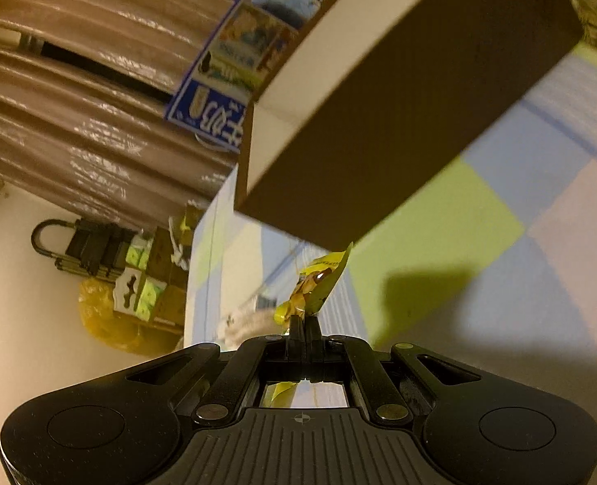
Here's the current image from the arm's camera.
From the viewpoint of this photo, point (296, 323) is 4.3 in away.
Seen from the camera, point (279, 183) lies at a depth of 9.2 in.
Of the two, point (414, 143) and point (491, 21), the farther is point (414, 143).
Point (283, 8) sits 18.6 in from the camera.
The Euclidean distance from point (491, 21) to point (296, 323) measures 8.6 in.
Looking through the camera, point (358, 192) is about 9.7 in away.
